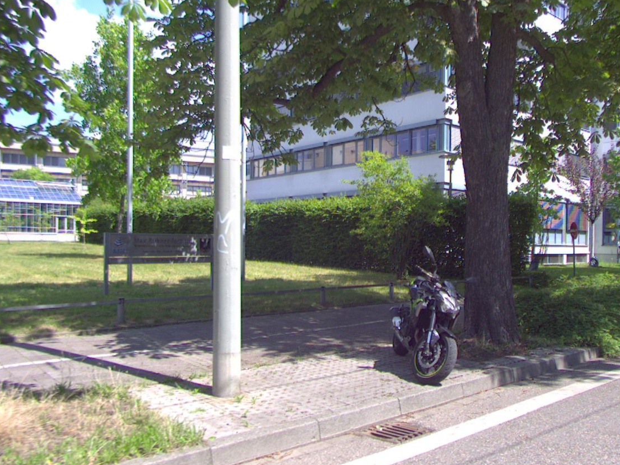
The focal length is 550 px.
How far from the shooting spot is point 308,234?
25.1 m

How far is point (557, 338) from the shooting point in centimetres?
849

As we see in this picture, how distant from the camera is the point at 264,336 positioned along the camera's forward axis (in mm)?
8660

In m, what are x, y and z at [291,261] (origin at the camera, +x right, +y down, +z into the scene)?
(-0.88, 1.33, 26.21)

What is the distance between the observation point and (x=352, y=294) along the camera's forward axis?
43.1ft

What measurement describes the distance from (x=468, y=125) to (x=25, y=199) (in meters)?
57.6

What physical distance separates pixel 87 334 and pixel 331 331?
3.76 metres

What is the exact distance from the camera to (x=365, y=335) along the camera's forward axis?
877cm

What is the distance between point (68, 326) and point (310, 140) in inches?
1072

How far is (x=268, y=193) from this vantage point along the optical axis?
38.1 metres

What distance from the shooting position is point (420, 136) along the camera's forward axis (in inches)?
1112

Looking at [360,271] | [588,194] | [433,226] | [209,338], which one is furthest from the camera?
[588,194]

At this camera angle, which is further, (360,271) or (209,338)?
(360,271)

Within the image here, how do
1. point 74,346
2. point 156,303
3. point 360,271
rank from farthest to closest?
point 360,271 > point 156,303 > point 74,346

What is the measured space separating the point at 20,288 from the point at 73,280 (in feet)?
8.40

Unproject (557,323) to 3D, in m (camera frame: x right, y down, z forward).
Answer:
(3.98, 1.42, 8.75)

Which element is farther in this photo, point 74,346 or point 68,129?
point 74,346

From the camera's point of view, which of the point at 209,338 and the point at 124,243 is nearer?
the point at 209,338

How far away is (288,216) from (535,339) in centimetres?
1862

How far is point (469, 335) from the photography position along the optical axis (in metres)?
7.81

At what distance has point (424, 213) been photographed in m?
16.5

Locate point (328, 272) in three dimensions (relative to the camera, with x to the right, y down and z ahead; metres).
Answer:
(0.73, 1.52, 21.67)

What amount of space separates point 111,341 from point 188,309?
248 centimetres
